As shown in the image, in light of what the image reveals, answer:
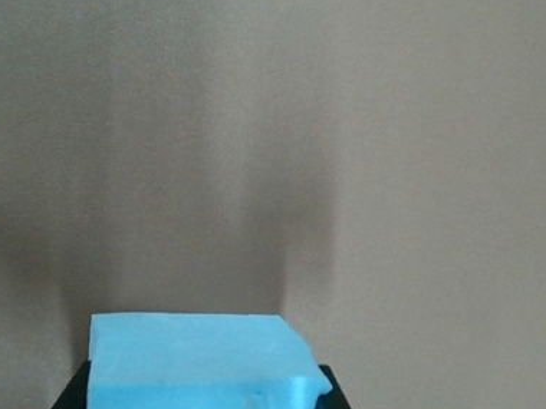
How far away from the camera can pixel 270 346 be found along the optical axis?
15.2 centimetres

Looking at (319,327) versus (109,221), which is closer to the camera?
(109,221)

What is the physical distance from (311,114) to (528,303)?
0.107m

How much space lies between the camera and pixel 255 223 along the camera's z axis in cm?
18.0

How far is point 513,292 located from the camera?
20.6 centimetres

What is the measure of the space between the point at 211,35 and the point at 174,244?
66mm

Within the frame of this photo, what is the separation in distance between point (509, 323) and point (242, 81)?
0.130 m

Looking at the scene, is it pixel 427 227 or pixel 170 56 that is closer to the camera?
pixel 170 56

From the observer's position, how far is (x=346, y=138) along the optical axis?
184 millimetres

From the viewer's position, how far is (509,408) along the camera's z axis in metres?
0.211

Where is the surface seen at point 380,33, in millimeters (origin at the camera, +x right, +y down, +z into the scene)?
(35, -56, 183)

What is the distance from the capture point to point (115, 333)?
15.0 cm

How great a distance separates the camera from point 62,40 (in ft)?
0.525

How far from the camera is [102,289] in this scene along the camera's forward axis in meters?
0.171

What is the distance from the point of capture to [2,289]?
164 millimetres

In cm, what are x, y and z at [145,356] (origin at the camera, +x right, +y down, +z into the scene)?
(-3.1, 3.7, 13.5)

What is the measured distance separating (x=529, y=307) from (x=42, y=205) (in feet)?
0.568

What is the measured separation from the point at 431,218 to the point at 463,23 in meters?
0.067

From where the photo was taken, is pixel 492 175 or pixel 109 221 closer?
pixel 109 221

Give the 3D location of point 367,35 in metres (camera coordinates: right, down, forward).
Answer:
(0.030, -0.055, 0.182)
